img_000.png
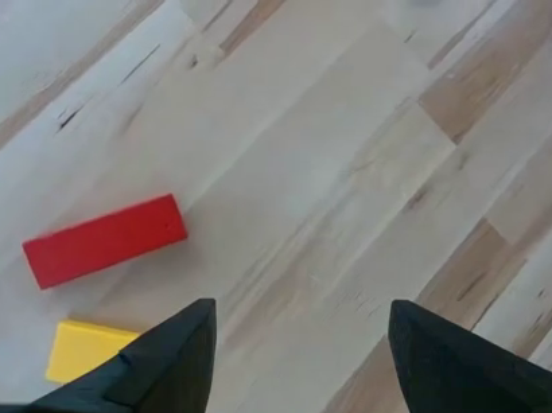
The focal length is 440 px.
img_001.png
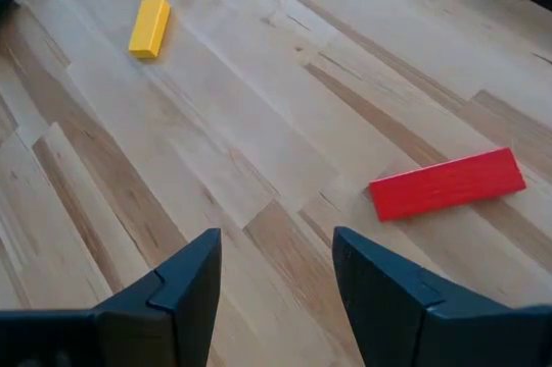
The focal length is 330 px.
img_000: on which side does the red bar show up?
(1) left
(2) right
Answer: 1
